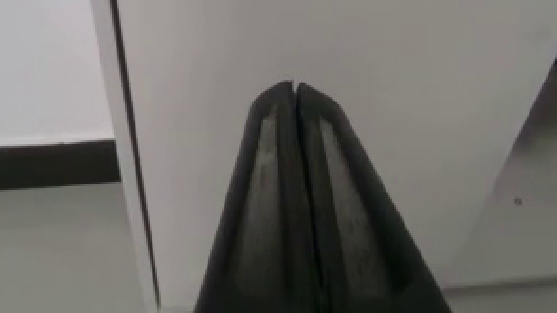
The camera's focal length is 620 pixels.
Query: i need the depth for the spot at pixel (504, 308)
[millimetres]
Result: The spot at pixel (504, 308) sits about 680mm away.
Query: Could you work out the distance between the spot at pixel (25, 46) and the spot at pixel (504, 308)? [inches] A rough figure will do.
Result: My estimate is 22in.
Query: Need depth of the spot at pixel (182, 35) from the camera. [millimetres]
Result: It's about 290mm away.
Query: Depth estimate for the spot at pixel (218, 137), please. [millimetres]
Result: Looks like 347mm.
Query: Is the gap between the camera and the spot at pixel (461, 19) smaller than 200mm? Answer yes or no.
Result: No.
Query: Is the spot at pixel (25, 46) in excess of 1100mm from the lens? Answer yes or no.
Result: No.
